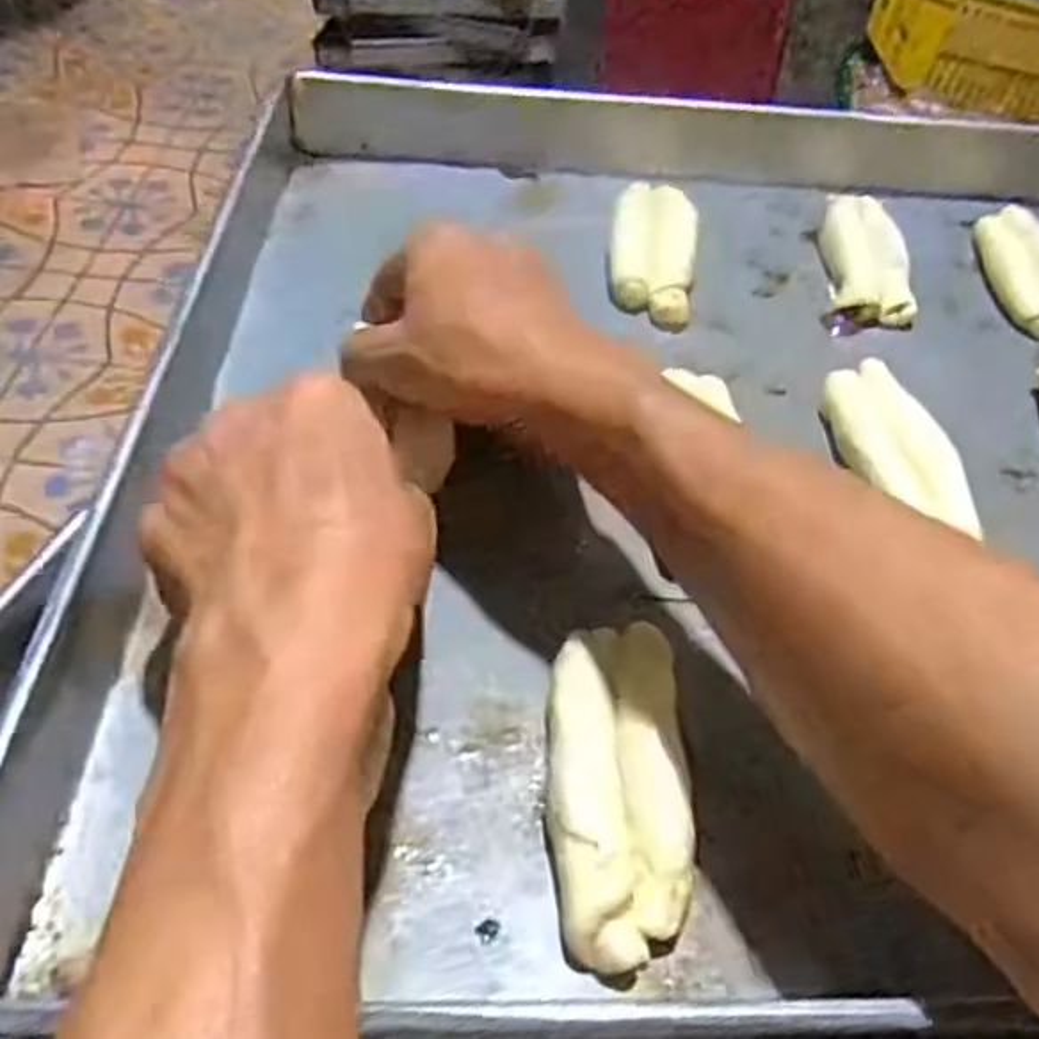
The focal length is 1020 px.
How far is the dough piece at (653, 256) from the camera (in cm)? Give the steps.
Edge pixels: (667, 183), (652, 322)
True span ≈ 6.9 cm
Span in pixels = √((667 − 652)² + (322 − 183)²) = 140 px
Depth = focal length × true span / span in pixels = 1020 × 6.9 / 140 = 50.3 cm
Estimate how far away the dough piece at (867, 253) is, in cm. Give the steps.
Edge pixels: (851, 194), (880, 325)
True span ≈ 6.9 cm
Span in pixels = √((880 − 851)² + (325 − 194)²) = 134 px
Depth = focal length × true span / span in pixels = 1020 × 6.9 / 134 = 52.5 cm
